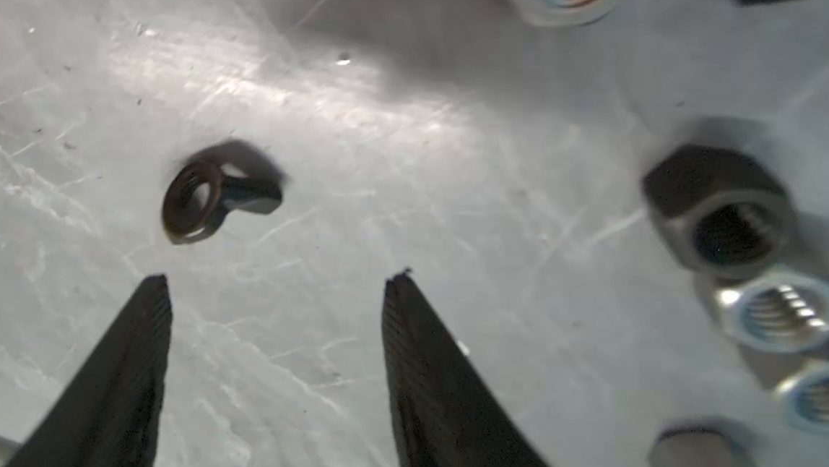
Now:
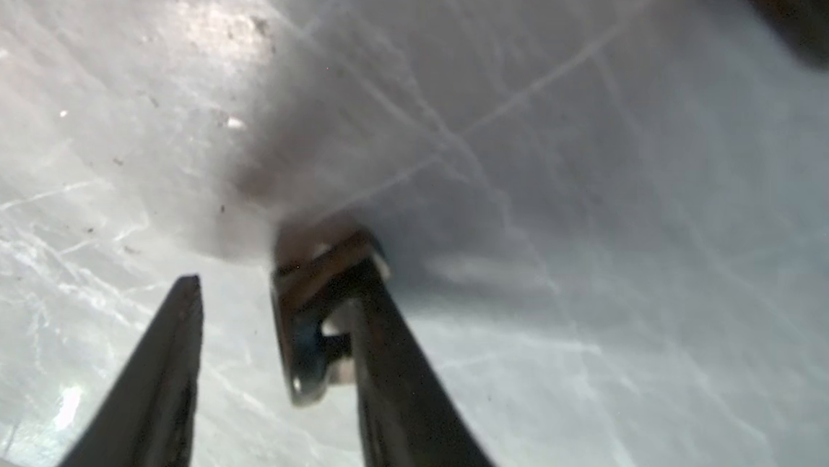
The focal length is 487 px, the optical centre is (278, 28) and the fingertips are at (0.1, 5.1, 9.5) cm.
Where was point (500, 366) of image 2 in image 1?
[321, 217]
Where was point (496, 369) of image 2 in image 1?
[319, 220]
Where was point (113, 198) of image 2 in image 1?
[60, 100]
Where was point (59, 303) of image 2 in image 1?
[3, 206]
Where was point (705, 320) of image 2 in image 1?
[428, 160]
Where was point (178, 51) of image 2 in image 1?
out of view
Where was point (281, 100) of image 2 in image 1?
[179, 14]
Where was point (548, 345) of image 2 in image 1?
[347, 195]
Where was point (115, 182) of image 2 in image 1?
[63, 86]
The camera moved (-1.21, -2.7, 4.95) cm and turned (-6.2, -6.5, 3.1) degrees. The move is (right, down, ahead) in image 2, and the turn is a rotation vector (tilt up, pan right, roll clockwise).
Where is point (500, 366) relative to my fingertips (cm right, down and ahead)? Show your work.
Same point in image 1: (321, 217)
Lens distortion: small
Corrected for the turn = (321, 217) rotated by (6.2, 6.5, -3.1) degrees = (384, 157)
Shift in y = 157 − 366 = -209 px
Pixels from centre = 157 − 28 = 129 px
Depth = (focal length × move down − pixels from centre × move ahead) / shift = (487 × (-2.7) − 129 × 4.95) / (-209) = (-1314.9 − 638.55) / (-209) = -1953.45 / (-209) = 9.3 cm
Right of the camera ≈ 4.3 cm
Down from the camera ≈ 6.0 cm
From the fingertips = (right, down, depth) − fingertips = (4.3, 6.0, 9.3) − (0.1, 5.1, 9.5) = (4.2, 0.9, -0.2) cm
Between the fingers? maybe
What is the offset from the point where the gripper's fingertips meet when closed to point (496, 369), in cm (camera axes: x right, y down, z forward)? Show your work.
Same point in image 1: (319, 220)
Lens distortion: small
Corrected for the turn = (319, 220) rotated by (6.2, 6.5, -3.1) degrees = (382, 160)
Shift in y = 160 − 369 = -209 px
Pixels from centre = 160 − 28 = 132 px
Depth = (focal length × move down − pixels from centre × move ahead) / shift = (487 × (-2.7) − 132 × 4.95) / (-209) = (-1314.9 − 653.4) / (-209) = -1968.3 / (-209) = 9.4 cm
Right of the camera ≈ 4.2 cm
Down from the camera ≈ 6.1 cm
From the fingertips = (right, down, depth) − fingertips = (4.2, 6.1, 9.4) − (0.1, 5.1, 9.5) = (4.1, 1.0, -0.1) cm
Between the fingers? maybe
